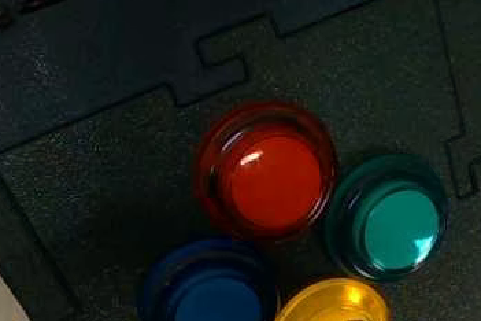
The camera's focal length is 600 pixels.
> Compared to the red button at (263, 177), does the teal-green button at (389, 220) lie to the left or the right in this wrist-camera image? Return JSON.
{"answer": "right"}
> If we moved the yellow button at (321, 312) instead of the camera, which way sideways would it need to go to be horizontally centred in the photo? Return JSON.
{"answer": "left"}
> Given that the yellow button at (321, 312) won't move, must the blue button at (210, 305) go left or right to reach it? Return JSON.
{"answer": "right"}
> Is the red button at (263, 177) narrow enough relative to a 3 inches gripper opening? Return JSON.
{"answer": true}
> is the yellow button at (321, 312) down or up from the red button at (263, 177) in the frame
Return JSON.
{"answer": "down"}
